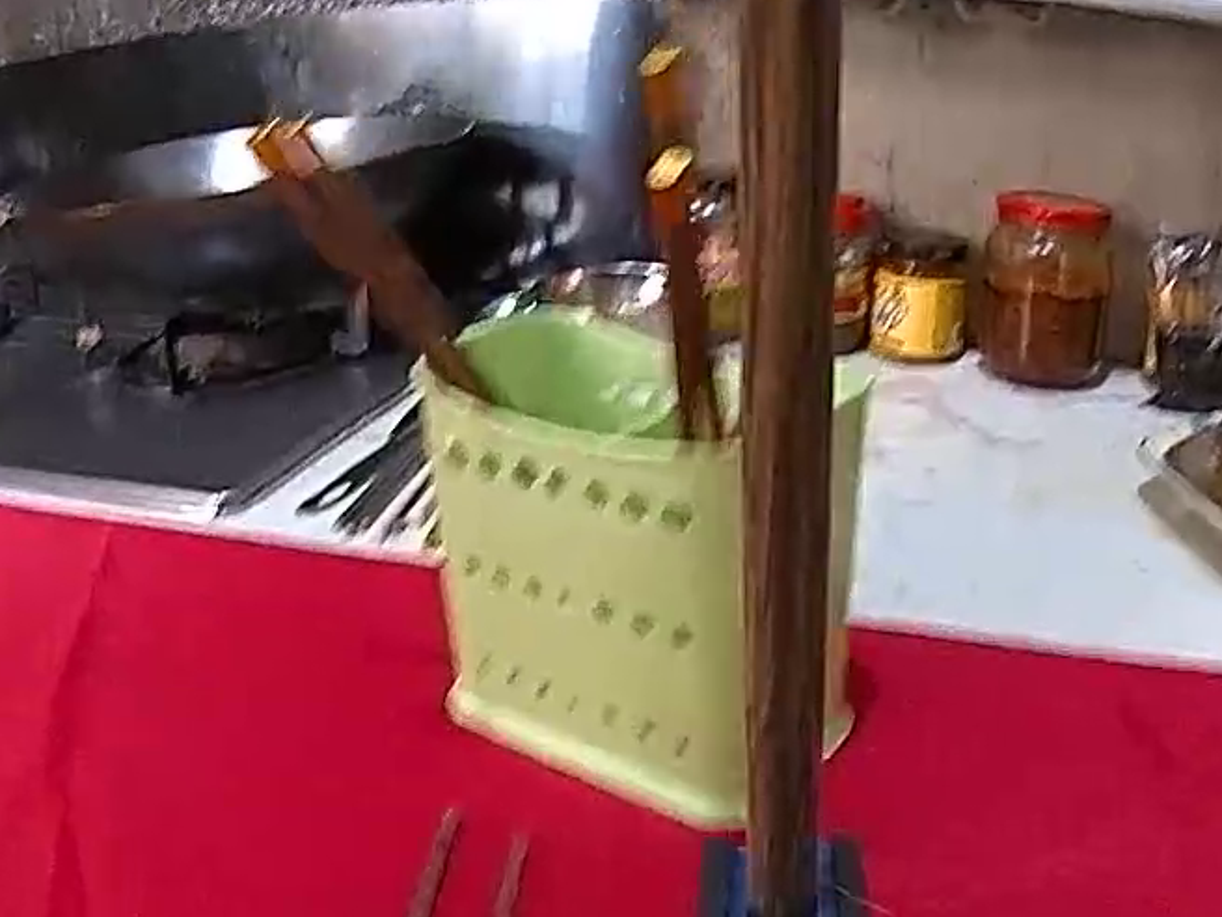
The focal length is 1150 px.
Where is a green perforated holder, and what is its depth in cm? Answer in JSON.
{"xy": [589, 539], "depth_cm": 35.3}
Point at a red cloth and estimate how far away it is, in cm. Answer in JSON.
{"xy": [112, 800], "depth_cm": 36.4}
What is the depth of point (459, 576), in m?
0.40
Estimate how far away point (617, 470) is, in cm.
33.5
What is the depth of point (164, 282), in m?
0.64
